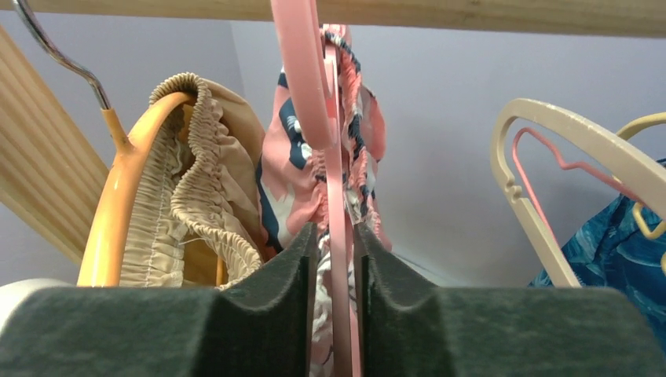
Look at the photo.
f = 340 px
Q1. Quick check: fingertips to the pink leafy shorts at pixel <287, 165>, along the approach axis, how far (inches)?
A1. 1.8 inches

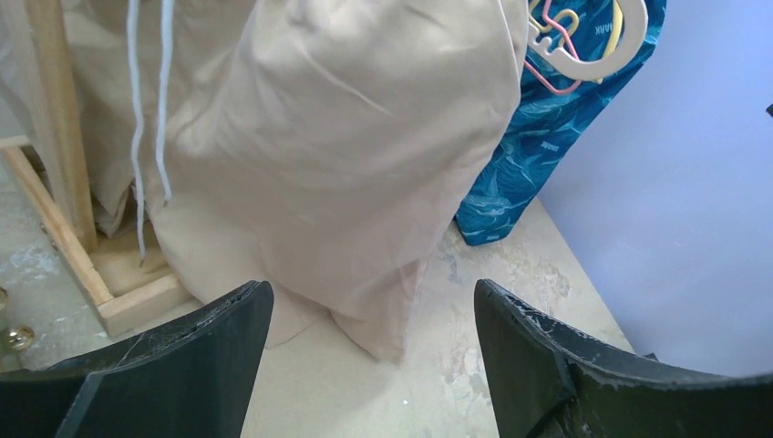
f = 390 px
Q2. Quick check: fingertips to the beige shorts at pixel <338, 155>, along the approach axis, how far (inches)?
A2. 4.4 inches

